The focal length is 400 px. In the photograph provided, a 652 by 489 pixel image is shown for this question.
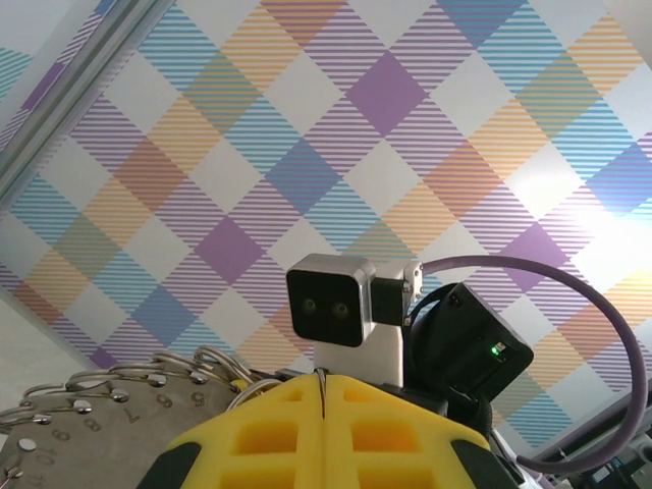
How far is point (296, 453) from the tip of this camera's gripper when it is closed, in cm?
3.2

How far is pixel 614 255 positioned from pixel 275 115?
586mm

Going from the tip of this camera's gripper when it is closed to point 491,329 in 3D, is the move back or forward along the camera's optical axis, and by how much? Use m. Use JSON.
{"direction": "forward", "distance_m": 0.153}

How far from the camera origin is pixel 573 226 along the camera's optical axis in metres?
0.630

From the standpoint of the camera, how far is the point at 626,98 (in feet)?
1.876

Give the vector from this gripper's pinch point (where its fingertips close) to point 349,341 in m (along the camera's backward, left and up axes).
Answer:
(-0.109, -0.014, -0.013)

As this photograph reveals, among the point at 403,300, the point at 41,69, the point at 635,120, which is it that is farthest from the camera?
the point at 635,120

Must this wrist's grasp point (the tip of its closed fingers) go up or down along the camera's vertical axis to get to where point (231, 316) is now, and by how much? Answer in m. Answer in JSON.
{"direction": "down", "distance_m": 0.089}

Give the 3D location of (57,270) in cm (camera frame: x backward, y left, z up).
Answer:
(-69.6, 46.2, -4.3)

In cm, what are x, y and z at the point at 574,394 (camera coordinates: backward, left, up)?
(-71.4, -45.8, -26.9)

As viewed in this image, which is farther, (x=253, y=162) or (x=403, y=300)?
(x=253, y=162)

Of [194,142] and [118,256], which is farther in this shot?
[118,256]

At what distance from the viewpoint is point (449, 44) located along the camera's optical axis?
569 millimetres

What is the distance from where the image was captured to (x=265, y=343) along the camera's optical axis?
716mm

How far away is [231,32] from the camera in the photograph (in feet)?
1.907

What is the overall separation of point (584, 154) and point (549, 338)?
312mm

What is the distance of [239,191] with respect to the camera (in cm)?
64.5

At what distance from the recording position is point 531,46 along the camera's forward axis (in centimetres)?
56.2

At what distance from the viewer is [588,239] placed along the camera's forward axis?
25.00 inches

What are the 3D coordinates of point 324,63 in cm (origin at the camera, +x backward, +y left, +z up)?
(-58.6, -0.6, 26.8)

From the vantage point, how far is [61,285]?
2.309ft

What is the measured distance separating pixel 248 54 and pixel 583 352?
2.437 feet

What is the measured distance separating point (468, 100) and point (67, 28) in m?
0.557

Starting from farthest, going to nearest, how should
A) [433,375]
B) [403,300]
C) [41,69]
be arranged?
1. [41,69]
2. [433,375]
3. [403,300]

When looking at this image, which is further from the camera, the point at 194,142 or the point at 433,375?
the point at 194,142

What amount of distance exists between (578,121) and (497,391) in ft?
1.644

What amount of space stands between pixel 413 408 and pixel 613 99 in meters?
0.689
